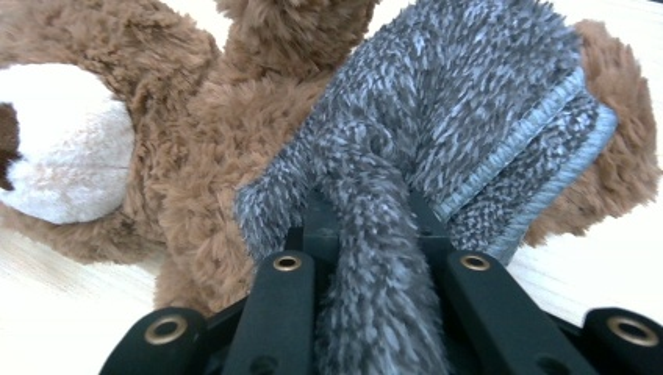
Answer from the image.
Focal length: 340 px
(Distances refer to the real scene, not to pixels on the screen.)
Between pixel column 474, row 360 and pixel column 80, row 207, what's the distance? Close to 192 mm.
From the camera, how far is pixel column 85, row 150? About 163 mm from the camera.
Where along the depth axis is pixel column 468, row 86, counting from the camera? It's roughly 102 mm from the lens.
Taking pixel column 313, row 264 as the closer one, how much farther is pixel column 80, row 207? 101 mm farther.
What's the z-distance of pixel column 474, row 360 from the camera? Somewhere near 61 mm.
Where along the depth axis is pixel column 576, row 319, counting from the camera? 186 mm from the camera.
